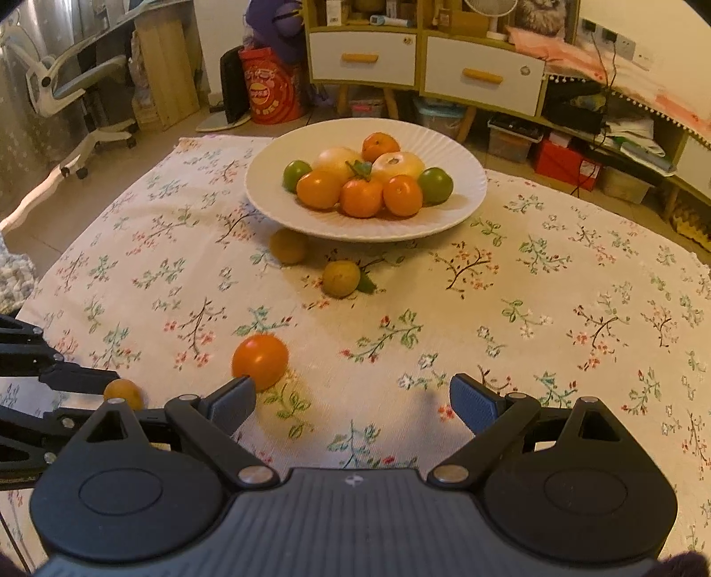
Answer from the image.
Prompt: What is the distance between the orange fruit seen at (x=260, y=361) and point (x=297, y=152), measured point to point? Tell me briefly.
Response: Somewhere around 226 mm.

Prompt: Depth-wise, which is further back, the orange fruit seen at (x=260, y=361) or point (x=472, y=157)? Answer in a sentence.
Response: Point (x=472, y=157) is the farther one.

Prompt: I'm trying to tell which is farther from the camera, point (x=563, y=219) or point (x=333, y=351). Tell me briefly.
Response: Farther: point (x=563, y=219)

